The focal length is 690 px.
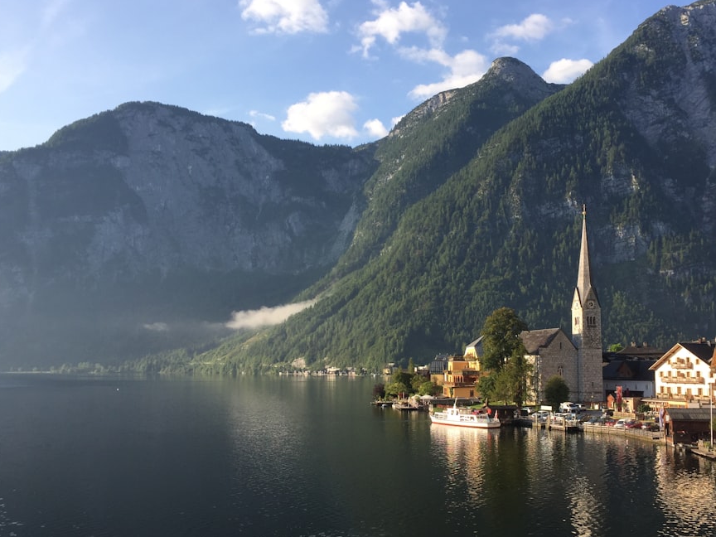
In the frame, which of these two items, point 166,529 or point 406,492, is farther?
point 406,492

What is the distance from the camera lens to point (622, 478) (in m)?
75.4

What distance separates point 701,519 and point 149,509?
165ft

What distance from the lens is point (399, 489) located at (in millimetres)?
72816

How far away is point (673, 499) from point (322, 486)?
117ft

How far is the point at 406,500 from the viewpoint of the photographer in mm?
67443

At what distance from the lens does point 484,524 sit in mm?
58104

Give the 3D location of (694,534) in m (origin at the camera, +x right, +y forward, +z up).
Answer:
(26.65, 53.16, -21.15)

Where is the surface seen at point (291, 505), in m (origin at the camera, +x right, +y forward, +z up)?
(-6.45, 66.52, -23.09)

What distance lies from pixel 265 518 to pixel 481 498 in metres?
21.4

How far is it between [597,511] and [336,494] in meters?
25.9

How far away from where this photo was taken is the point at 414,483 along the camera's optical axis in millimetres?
75743

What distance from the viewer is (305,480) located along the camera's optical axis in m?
78.5

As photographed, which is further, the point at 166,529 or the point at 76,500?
the point at 76,500

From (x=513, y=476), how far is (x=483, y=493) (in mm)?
9902

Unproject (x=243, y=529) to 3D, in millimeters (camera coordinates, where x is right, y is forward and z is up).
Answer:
(-9738, 58347, -22274)

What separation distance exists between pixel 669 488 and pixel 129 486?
5786 centimetres

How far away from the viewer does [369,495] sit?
69939 mm

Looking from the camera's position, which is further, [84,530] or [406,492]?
[406,492]

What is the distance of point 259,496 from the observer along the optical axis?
70.9m

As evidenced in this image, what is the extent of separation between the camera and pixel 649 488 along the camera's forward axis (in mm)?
69933
